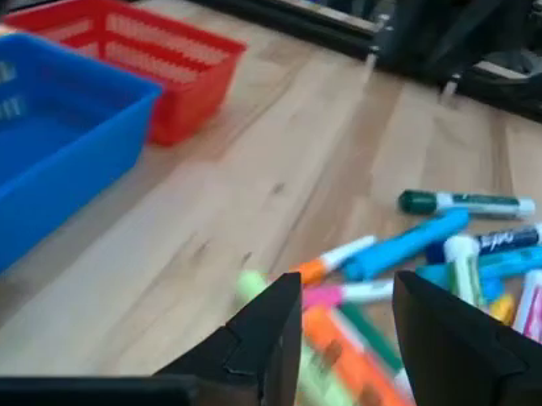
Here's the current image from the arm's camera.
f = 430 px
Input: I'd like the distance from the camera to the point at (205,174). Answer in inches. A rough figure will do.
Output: Approximately 13 in.
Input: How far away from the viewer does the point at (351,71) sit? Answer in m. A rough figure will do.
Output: Approximately 0.52 m.
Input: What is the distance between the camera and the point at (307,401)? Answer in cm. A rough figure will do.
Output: Approximately 20 cm.
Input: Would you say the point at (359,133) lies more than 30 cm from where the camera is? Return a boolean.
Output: True
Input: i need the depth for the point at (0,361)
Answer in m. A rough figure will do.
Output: Approximately 0.19 m.
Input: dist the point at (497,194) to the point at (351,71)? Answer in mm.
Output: Approximately 243 mm.
